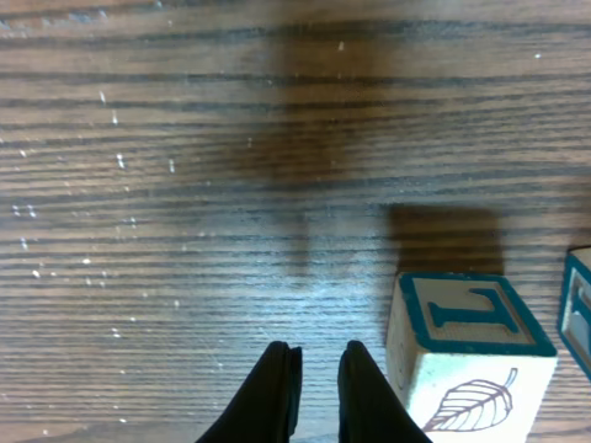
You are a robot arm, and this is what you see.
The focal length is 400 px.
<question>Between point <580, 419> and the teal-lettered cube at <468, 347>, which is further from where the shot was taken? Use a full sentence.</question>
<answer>Of the teal-lettered cube at <468, 347> and point <580, 419>, the more distant from the viewpoint is point <580, 419>.</answer>
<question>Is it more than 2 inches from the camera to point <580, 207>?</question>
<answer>Yes</answer>
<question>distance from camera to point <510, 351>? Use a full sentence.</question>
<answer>By my estimate, point <510, 351> is 3.3 inches from the camera.</answer>
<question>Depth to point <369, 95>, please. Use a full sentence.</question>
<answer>The image puts point <369, 95> at a depth of 3.5 inches.</answer>
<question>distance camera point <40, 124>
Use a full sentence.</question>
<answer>In camera coordinates, point <40, 124> has a depth of 3.9 inches.</answer>
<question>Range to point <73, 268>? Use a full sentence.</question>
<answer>In camera coordinates, point <73, 268> has a depth of 4.6 inches.</answer>
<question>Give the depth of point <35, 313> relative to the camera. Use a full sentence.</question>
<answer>The image puts point <35, 313> at a depth of 5.0 inches.</answer>
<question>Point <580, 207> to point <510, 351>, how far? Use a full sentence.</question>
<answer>The distance from point <580, 207> to point <510, 351> is 1.7 inches.</answer>
